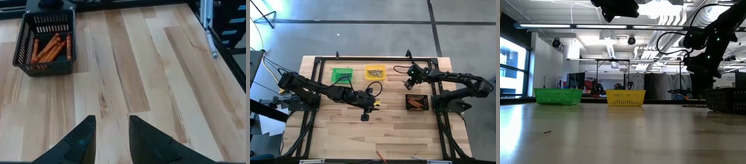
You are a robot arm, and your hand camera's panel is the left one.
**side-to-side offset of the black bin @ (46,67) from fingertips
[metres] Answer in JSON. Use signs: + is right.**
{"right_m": -0.103}

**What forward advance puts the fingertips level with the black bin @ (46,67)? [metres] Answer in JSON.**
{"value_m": 0.251}

